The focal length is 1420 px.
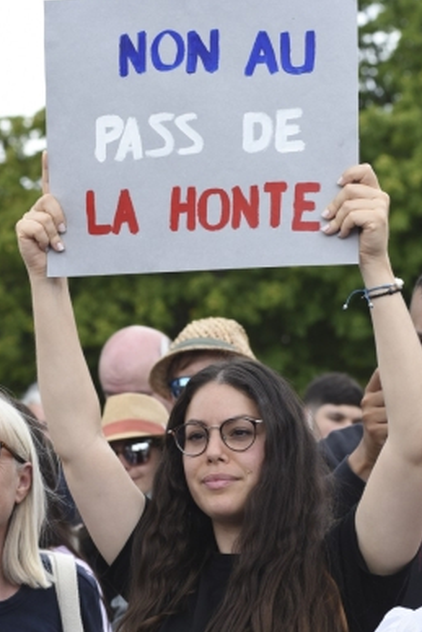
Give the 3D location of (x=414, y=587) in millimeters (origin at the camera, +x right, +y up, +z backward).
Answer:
(525, -699, -3679)

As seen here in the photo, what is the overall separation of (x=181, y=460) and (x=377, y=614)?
62 cm

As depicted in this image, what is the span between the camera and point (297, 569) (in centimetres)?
326

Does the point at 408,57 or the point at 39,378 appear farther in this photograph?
the point at 408,57

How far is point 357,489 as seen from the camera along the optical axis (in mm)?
3808

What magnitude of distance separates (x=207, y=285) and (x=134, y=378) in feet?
52.2

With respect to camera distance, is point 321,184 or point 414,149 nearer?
point 321,184

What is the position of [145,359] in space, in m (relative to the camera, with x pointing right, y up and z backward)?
(-0.28, -0.18, -6.04)

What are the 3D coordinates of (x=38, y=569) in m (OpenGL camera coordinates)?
(-0.44, -0.64, -3.59)

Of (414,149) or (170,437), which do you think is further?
(414,149)

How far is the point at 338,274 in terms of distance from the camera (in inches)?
840

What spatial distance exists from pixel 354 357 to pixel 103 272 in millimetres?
19059

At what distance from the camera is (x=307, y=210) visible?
10.9ft

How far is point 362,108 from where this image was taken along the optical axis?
23709mm

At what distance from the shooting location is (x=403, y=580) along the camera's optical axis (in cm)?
327

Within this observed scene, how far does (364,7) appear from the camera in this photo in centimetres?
2344

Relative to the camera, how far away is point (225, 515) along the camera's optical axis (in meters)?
3.32

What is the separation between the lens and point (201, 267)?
341 cm

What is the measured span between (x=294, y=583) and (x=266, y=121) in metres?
1.10

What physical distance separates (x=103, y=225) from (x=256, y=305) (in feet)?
59.5

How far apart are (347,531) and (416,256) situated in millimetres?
18227
